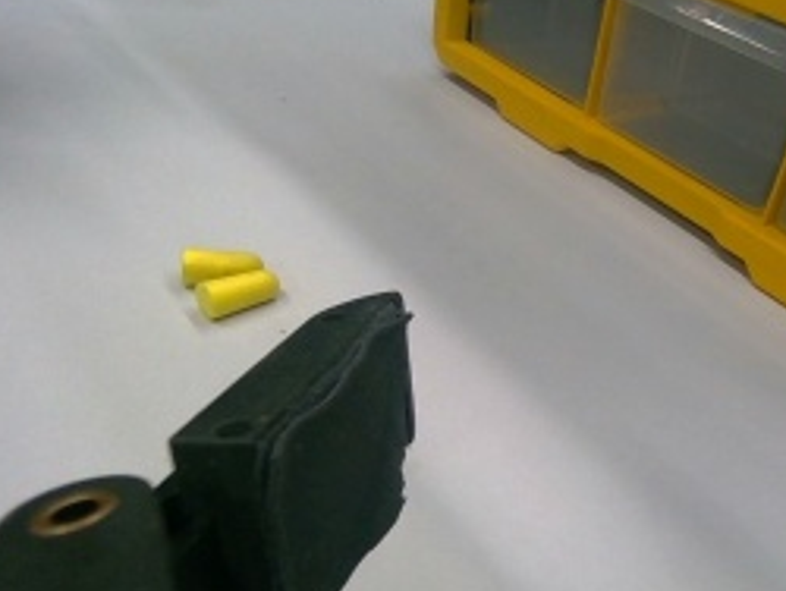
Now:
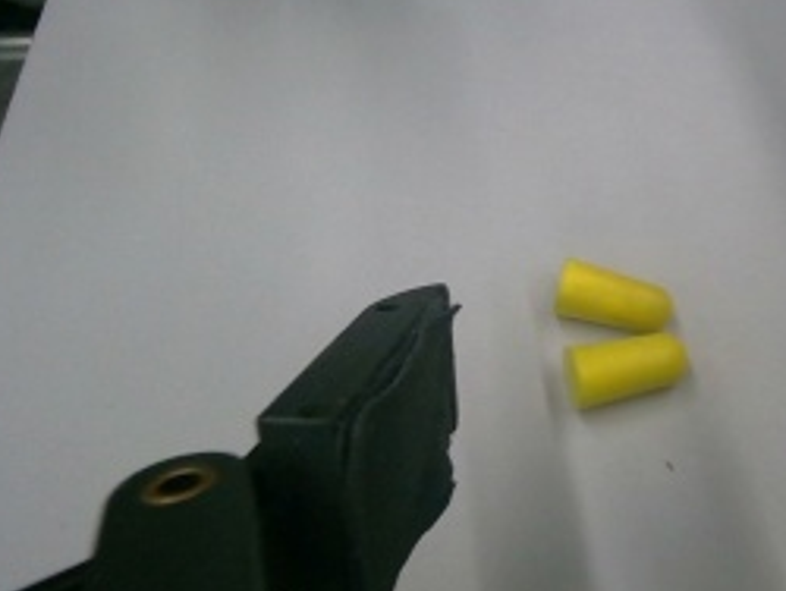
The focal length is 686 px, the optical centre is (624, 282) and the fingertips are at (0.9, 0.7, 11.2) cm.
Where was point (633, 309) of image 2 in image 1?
[236, 263]
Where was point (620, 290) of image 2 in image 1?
[225, 256]
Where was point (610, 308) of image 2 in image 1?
[221, 265]
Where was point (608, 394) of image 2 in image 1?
[232, 306]
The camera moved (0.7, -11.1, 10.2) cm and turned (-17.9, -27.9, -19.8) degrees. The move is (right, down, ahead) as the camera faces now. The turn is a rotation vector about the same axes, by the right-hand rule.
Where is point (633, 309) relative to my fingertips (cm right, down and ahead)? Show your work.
In image 1: (236, 263)
Lens distortion: small
With the camera's turn undone = (236, 263) rotated by (17.9, 27.9, 19.8) degrees = (651, -14)
Parallax in y = -14 - 309 = -323 px
Pixels from centre = -14 - 282 = -296 px
Depth = (focal length × move down - pixels from centre × move ahead) / parallax = (686 × (-11.1) - (-296) × 10.2) / (-323) = (-7614.6 - (-3019.2)) / (-323) = -4595.4 / (-323) = 14.2 cm
Right of the camera = (x - centre x) × depth / focal length = (633 - 624) × 14.2 / 686 = 0.2 cm
Down from the camera = (y - centre y) × depth / focal length = (309 - 282) × 14.2 / 686 = 0.6 cm
From the fingertips = (right, down, depth) - fingertips = (0.2, 0.6, 14.2) - (0.9, 0.7, 11.2) = (-0.7, -0.1, 3.0) cm
Between the fingers? no
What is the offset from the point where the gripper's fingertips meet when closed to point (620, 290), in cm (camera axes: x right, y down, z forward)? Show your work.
In image 1: (225, 256)
Lens distortion: small
With the camera's turn undone = (225, 256) rotated by (17.9, 27.9, 19.8) degrees = (644, -24)
Parallax in y = -24 - 290 = -314 px
Pixels from centre = -24 - 282 = -306 px
Depth = (focal length × move down - pixels from centre × move ahead) / parallax = (686 × (-11.1) - (-306) × 10.2) / (-314) = (-7614.6 - (-3121.2)) / (-314) = -4493.4 / (-314) = 14.3 cm
Right of the camera = (x - centre x) × depth / focal length = (620 - 624) × 14.3 / 686 = -0.1 cm
Down from the camera = (y - centre y) × depth / focal length = (290 - 282) × 14.3 / 686 = 0.2 cm
From the fingertips = (right, down, depth) - fingertips = (-0.1, 0.2, 14.3) - (0.9, 0.7, 11.2) = (-1.0, -0.5, 3.1) cm
Between the fingers? no
